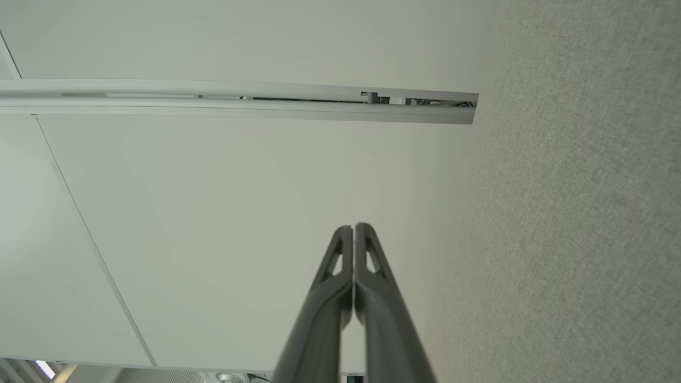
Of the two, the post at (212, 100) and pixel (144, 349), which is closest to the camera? The post at (212, 100).
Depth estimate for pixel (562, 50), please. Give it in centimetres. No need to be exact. 19 centimetres.
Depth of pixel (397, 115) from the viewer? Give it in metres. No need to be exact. 0.65 metres.
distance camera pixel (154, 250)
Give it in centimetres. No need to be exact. 87 centimetres.
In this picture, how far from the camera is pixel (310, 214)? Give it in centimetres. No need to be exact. 78 centimetres.
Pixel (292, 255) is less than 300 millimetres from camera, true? No.
